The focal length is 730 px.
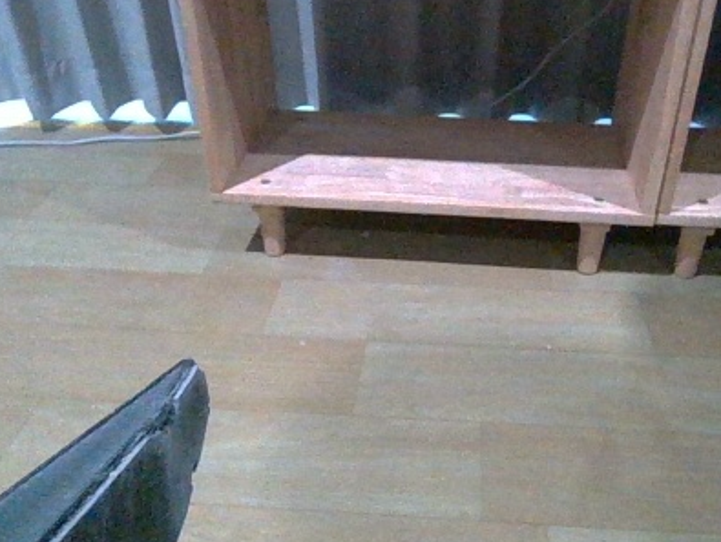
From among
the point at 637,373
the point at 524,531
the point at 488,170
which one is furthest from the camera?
the point at 488,170

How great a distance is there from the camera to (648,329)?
904 mm

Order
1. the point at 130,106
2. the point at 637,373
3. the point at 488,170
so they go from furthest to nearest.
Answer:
the point at 130,106 > the point at 488,170 > the point at 637,373

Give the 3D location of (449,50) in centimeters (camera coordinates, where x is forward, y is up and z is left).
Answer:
(114.1, 35.2, -14.4)

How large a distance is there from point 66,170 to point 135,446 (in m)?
1.303

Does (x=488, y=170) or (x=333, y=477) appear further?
(x=488, y=170)

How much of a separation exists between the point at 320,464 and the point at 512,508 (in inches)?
7.80

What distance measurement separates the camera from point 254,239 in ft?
3.618

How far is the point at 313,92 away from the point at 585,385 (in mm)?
676

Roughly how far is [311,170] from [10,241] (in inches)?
17.87

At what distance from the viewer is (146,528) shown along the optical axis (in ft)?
0.289

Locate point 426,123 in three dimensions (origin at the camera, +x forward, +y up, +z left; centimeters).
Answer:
(115.9, 23.8, -10.7)

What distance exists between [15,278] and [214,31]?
435mm

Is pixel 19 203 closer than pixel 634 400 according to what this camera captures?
No

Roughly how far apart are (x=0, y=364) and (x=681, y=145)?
2.845 feet

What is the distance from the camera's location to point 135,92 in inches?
52.34

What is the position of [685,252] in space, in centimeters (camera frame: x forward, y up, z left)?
(95.5, 2.5, -44.3)

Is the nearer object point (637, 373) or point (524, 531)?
point (524, 531)

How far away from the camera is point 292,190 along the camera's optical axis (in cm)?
101.9

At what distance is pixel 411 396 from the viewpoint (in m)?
0.832

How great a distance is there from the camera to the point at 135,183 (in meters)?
1.248

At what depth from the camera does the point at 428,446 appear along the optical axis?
0.773 metres

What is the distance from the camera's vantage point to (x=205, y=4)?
0.894 metres
